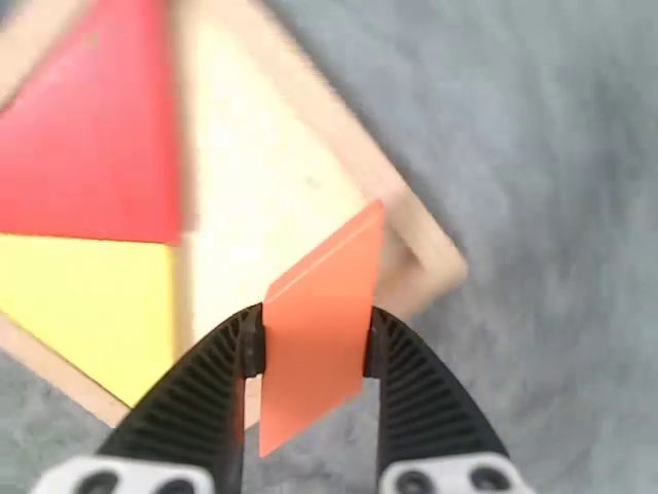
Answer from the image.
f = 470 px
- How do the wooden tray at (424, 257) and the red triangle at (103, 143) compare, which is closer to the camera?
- The red triangle
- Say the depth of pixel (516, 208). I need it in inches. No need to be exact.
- 6 inches
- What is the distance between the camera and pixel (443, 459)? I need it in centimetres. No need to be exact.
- 8 centimetres
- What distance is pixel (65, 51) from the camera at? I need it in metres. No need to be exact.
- 0.12 metres
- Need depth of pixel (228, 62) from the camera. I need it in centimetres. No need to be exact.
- 13 centimetres
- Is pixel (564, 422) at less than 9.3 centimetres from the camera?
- Nope
